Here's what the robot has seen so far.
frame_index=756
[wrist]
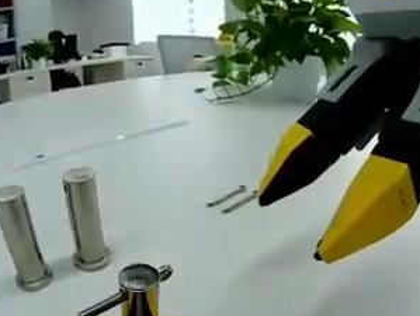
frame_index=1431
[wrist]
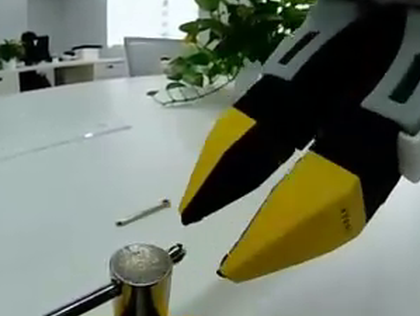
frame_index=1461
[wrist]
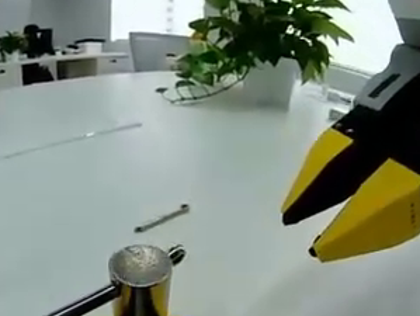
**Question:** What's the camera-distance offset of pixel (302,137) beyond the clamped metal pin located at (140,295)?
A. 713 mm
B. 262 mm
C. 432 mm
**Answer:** C. 432 mm

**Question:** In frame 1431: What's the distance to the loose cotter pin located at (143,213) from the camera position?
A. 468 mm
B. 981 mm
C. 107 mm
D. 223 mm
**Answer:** D. 223 mm

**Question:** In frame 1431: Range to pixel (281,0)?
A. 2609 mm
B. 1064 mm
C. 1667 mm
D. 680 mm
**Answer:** D. 680 mm

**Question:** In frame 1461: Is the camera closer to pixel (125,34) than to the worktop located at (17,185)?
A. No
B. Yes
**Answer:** A. No

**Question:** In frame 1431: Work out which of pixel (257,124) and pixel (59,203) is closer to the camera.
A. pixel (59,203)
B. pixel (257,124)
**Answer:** B. pixel (257,124)

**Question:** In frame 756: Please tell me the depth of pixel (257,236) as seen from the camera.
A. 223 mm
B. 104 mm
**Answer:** A. 223 mm

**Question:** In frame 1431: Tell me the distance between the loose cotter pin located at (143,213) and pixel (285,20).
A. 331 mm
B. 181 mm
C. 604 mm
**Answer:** C. 604 mm

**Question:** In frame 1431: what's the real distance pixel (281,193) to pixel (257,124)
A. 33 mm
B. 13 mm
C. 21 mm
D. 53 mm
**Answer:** A. 33 mm

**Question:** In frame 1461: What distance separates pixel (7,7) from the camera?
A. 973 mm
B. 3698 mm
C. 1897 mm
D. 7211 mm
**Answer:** B. 3698 mm

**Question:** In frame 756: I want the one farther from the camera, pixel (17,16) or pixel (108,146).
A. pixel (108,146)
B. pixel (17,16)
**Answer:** B. pixel (17,16)

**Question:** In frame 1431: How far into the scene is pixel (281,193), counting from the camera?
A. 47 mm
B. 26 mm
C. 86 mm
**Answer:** C. 86 mm

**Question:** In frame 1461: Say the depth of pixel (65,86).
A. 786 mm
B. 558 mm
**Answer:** A. 786 mm

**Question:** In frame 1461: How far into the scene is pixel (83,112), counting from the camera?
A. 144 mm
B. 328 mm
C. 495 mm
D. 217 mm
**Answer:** C. 495 mm

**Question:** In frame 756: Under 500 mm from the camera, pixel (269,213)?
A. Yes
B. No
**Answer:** A. Yes

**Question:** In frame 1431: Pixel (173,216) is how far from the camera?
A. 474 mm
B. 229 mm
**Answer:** B. 229 mm

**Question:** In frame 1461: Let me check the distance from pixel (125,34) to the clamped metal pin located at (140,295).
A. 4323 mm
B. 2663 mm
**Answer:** A. 4323 mm

